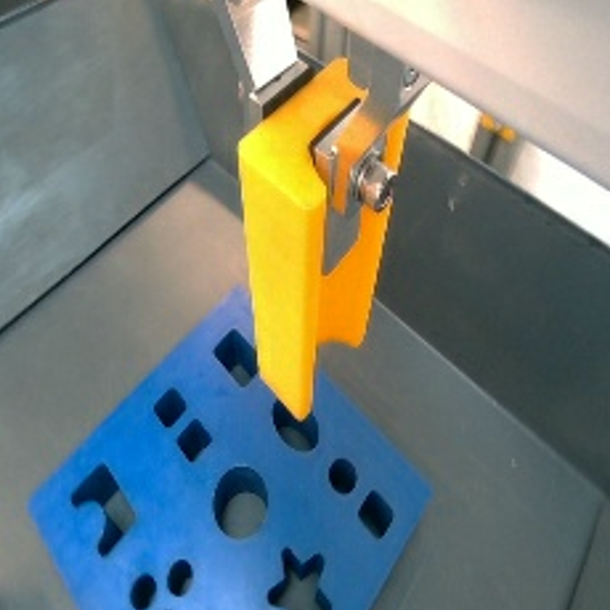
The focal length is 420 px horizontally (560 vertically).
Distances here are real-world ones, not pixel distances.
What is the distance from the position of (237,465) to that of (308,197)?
0.26 metres

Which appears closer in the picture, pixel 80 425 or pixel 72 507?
pixel 72 507

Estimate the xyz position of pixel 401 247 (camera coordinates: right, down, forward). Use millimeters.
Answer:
(98, -44, 428)

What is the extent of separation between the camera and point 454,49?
7.1 cm

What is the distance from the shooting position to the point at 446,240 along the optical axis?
389 millimetres

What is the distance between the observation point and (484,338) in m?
0.41

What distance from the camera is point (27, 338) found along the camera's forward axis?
0.43 metres

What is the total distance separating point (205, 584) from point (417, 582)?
176 mm

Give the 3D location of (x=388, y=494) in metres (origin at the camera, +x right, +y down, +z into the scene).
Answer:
(0.066, 0.113, 0.329)

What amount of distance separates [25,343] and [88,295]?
7.4cm

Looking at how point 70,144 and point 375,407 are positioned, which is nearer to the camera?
point 375,407

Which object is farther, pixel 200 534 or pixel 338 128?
pixel 200 534

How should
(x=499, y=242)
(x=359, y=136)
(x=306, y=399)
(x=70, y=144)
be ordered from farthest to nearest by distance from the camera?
(x=70, y=144), (x=499, y=242), (x=306, y=399), (x=359, y=136)

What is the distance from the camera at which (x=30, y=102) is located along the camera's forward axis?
1.399 ft

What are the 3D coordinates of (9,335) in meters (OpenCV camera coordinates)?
(-0.322, 0.025, 0.431)

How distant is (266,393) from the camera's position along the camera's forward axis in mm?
362

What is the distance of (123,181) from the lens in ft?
1.65

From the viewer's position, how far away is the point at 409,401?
42.3cm

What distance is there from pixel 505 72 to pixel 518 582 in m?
0.38

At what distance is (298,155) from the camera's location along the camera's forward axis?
0.12 metres

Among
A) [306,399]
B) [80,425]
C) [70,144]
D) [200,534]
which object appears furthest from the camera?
[70,144]

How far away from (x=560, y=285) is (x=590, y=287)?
19 millimetres

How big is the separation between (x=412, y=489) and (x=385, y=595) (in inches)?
2.86
